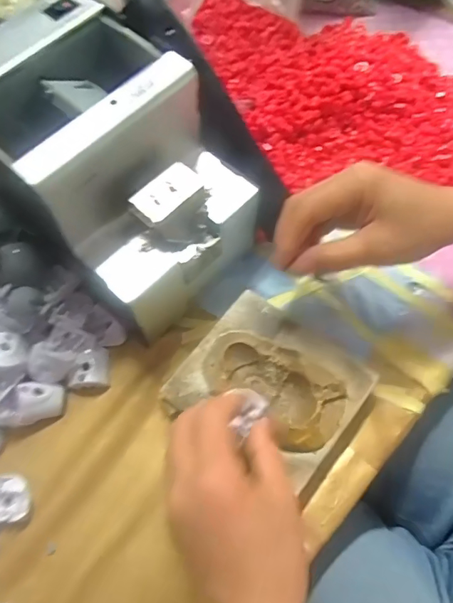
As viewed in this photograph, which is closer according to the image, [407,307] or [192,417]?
[192,417]

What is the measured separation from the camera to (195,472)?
218 mm

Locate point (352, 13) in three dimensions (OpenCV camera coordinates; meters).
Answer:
(0.142, -0.324, 0.554)

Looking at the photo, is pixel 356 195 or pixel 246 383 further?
pixel 246 383

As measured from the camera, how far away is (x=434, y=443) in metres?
0.372

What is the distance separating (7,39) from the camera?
0.323 m

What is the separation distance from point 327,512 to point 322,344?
11.6cm

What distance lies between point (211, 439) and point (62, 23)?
28.8 centimetres

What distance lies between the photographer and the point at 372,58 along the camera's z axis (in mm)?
463

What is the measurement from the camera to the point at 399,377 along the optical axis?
1.132 ft

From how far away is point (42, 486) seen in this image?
0.316 meters

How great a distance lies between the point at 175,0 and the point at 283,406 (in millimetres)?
365

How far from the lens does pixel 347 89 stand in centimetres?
44.2

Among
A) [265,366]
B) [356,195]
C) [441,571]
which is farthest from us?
[441,571]

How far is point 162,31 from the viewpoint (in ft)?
1.091

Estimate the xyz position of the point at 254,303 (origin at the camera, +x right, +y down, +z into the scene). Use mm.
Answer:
(21, 2, 350)

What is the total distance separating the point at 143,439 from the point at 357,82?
367mm

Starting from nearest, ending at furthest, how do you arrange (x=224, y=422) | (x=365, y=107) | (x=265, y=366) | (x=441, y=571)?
(x=224, y=422), (x=265, y=366), (x=441, y=571), (x=365, y=107)

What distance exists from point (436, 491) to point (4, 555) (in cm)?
33.3

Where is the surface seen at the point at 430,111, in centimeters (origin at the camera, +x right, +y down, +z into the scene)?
(18.4, -17.0, 43.7)

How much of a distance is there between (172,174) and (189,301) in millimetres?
96

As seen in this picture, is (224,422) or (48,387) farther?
(48,387)

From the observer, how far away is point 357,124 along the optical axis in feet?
1.444
